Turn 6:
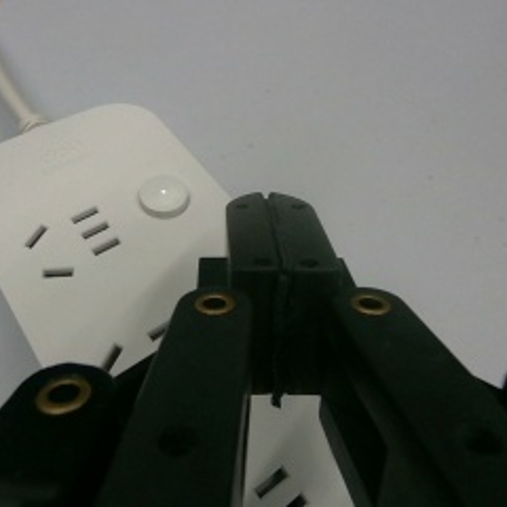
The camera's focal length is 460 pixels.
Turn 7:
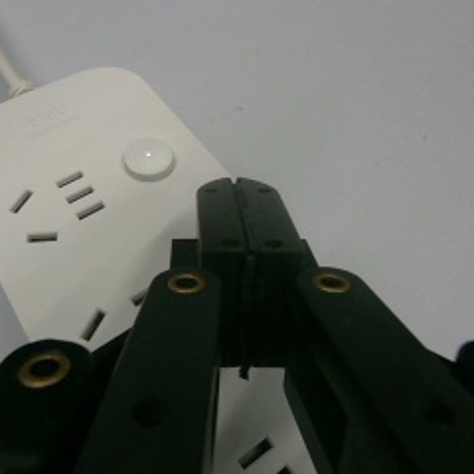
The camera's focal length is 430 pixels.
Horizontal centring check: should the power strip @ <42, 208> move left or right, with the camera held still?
right
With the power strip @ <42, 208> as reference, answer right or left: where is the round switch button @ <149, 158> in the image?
right
